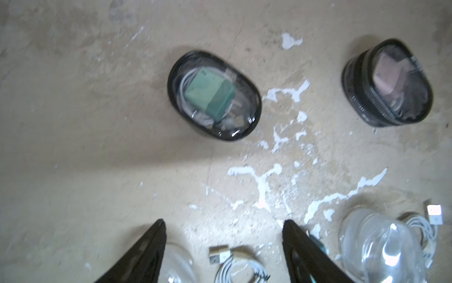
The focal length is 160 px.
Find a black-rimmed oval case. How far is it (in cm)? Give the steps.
Position in the image: (214, 95)
Opposite edges: (172, 68), (256, 125)
Size in the image = sqrt((256 - 172)^2 + (125 - 68)^2) = 102 px
Actual size ≈ 10.2 cm
Distance from the camera = focal length * actual size / size in the image = 160 * 10.2 / 102 = 16.0 cm
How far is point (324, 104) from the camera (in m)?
0.219
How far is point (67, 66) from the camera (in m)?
0.186
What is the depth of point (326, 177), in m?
0.215
